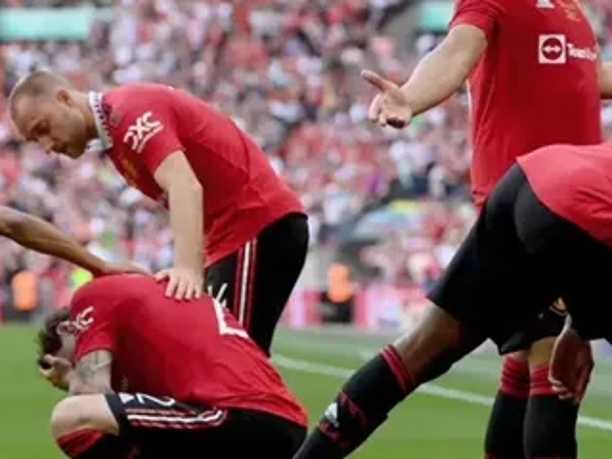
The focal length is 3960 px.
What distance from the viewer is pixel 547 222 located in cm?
1189

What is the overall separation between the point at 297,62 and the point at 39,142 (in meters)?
59.0

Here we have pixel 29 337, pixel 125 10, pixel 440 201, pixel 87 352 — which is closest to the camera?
pixel 87 352

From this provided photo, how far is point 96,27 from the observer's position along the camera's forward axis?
7683cm

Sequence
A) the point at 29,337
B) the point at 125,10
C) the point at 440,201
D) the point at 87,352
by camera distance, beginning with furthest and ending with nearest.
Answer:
the point at 125,10, the point at 440,201, the point at 29,337, the point at 87,352

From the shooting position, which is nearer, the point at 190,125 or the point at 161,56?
the point at 190,125

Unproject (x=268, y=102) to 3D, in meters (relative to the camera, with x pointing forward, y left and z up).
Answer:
(70.79, 0.67, 2.27)

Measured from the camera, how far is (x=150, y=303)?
13824 mm

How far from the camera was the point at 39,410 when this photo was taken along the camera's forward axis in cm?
3056

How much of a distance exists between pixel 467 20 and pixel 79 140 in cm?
147

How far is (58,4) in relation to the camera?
259 feet

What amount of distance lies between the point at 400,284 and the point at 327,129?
450 inches

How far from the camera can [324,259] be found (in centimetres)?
6073

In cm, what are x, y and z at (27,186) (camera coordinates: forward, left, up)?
(6593, 463, 72)

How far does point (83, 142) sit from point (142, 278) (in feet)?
2.02

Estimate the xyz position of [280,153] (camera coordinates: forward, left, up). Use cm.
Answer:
(6855, 45, 131)

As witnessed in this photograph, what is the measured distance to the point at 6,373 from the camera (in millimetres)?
38642

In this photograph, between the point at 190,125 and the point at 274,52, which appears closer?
the point at 190,125

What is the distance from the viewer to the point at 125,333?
546 inches

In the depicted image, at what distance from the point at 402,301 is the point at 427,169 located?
1057cm

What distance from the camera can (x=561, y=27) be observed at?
14.8m

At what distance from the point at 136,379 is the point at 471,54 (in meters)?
1.66

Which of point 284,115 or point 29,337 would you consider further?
point 284,115
